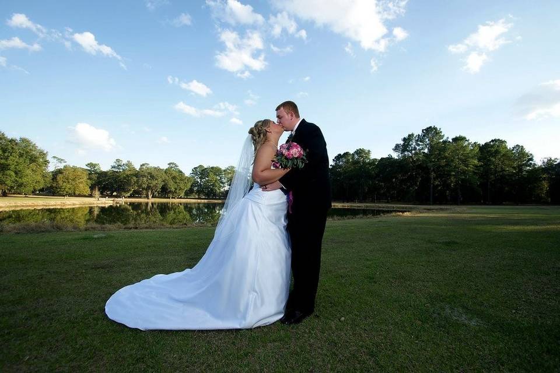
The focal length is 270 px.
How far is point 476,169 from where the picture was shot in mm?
56844

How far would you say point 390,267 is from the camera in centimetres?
588

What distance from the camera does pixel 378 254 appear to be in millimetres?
7191

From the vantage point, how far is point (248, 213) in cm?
364

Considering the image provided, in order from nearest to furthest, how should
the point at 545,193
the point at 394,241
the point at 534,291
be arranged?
the point at 534,291 → the point at 394,241 → the point at 545,193

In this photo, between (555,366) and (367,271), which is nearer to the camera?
(555,366)

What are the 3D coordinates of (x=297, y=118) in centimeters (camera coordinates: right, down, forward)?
(25, -99, 396)

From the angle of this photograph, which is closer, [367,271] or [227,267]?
[227,267]

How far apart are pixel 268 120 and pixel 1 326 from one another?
4.07 meters

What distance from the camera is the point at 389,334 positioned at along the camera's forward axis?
120 inches

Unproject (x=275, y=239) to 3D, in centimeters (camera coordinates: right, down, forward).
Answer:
(-6, 72, 368)

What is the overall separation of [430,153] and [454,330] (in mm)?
65418

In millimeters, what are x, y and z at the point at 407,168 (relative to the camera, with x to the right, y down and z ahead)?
(29604, -4132, 63094)

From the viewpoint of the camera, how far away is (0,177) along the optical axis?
5272cm

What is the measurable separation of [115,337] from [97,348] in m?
0.24

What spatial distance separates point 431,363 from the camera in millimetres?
2541

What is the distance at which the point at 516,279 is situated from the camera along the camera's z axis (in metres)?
5.00

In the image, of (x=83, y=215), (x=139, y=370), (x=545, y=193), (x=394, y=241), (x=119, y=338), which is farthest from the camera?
(x=545, y=193)

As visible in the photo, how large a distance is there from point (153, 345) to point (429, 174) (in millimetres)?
67777

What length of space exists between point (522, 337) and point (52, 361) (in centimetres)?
478

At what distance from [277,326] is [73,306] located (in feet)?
9.20

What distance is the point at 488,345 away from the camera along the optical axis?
9.27 feet

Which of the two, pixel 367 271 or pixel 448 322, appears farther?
pixel 367 271
